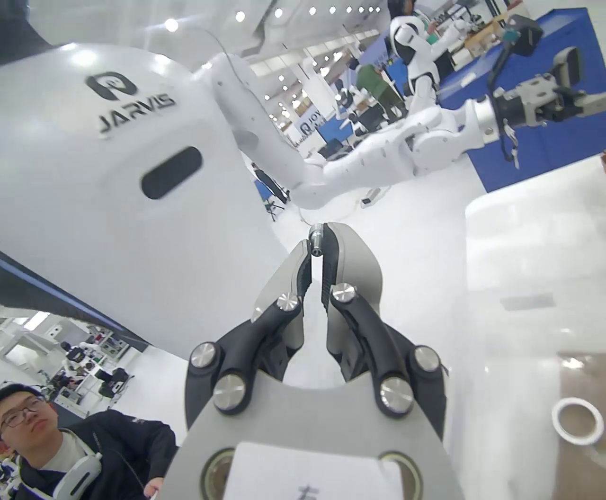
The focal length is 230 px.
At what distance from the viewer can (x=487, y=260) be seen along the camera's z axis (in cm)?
45.3

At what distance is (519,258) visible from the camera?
40.8 cm

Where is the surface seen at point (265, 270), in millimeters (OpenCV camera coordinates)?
(-61, 42, 304)

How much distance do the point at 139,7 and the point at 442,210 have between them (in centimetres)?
478.3

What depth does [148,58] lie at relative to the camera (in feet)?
0.683

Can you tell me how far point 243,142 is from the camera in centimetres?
42.6

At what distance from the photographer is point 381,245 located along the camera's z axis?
76.39 inches

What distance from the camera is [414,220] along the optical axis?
191.0cm

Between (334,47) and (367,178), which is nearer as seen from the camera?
(367,178)

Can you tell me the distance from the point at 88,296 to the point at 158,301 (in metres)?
0.054

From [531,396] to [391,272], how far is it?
55.39 inches

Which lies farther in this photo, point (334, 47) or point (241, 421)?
point (334, 47)

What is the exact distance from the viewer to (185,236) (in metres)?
0.214

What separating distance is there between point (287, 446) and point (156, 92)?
0.255m

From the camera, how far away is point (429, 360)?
6.9 cm

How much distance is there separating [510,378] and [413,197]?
207.4 cm

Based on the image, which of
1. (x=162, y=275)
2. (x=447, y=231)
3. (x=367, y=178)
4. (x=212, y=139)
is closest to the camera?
(x=162, y=275)

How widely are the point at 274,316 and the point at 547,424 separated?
38.4cm

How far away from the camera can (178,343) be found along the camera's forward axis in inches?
9.36

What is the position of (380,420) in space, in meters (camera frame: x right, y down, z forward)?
(0.017, 0.045, 0.054)

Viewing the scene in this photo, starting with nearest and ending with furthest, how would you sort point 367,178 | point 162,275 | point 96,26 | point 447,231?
point 162,275
point 367,178
point 447,231
point 96,26

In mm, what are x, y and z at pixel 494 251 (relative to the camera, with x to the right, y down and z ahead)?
(370, 26, 456)

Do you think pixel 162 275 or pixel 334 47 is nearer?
pixel 162 275
